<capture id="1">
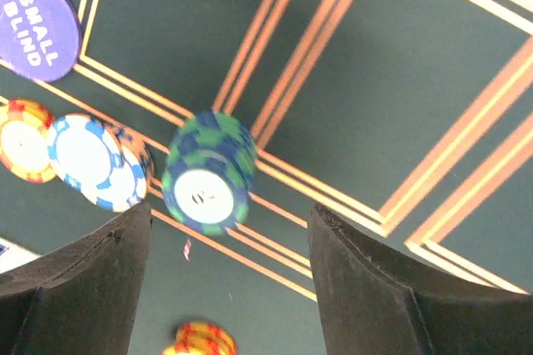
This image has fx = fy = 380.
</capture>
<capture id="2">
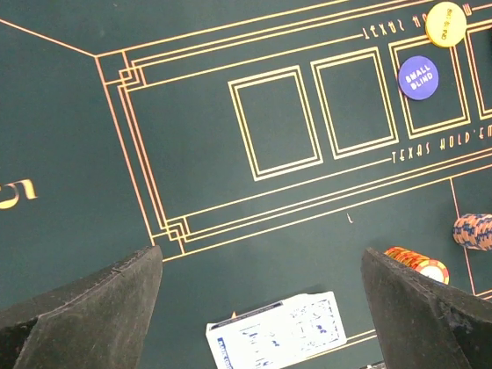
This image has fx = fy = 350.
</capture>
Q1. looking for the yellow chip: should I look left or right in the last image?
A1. right

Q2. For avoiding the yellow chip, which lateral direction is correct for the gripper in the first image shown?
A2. right

